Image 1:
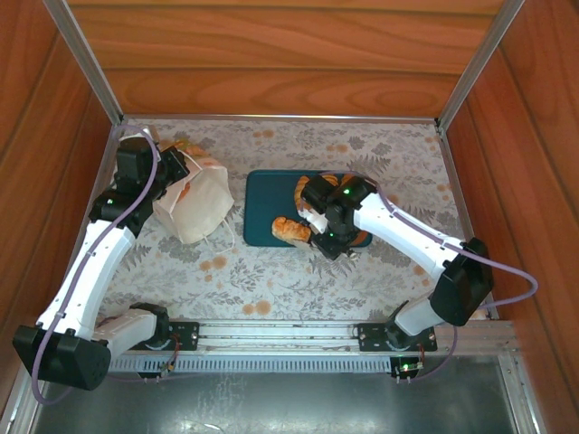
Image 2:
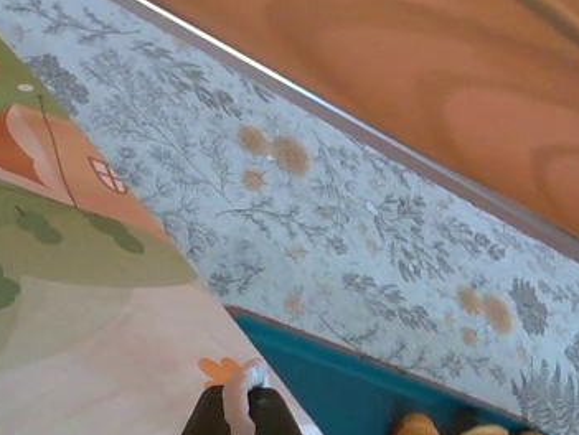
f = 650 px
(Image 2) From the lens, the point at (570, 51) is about 0.597 metres away.
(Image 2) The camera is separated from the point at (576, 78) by 0.623 metres.
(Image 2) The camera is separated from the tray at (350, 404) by 0.483 metres.
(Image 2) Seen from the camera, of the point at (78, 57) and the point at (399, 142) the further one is the point at (399, 142).
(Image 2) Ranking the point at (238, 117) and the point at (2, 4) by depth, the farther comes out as the point at (238, 117).
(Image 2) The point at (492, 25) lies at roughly 0.577 metres from the camera.
